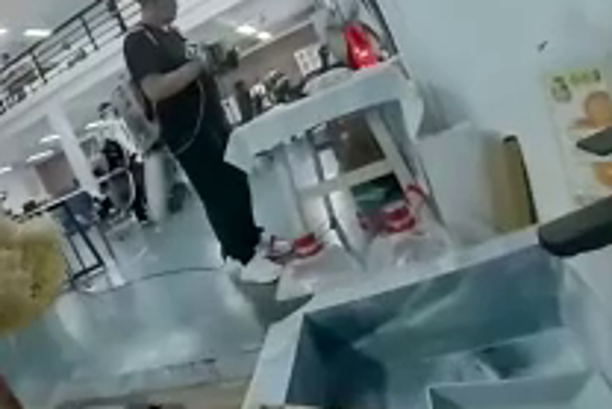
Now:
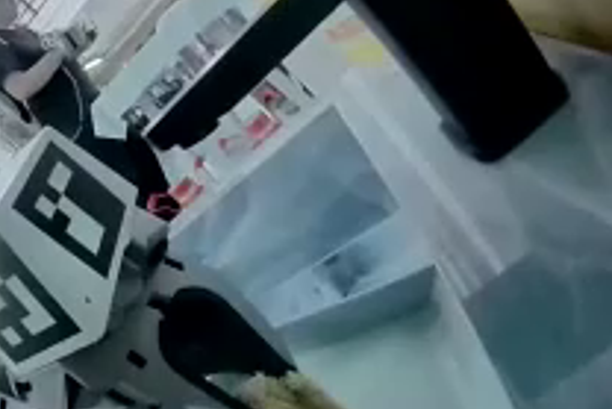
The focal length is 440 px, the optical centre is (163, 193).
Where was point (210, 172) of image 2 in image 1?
[345, 237]
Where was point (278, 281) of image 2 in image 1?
[442, 352]
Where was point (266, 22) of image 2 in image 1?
out of view
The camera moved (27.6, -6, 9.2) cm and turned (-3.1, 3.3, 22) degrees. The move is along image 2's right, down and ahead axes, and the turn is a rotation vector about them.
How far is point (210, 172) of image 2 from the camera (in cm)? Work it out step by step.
Same point in image 1: (345, 237)
Lens distortion: too large to triangulate
Depth by eye: about 108.6 cm
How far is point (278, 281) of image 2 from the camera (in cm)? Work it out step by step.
Same point in image 1: (442, 352)
Lens distortion: too large to triangulate
Depth by eye: about 47.9 cm
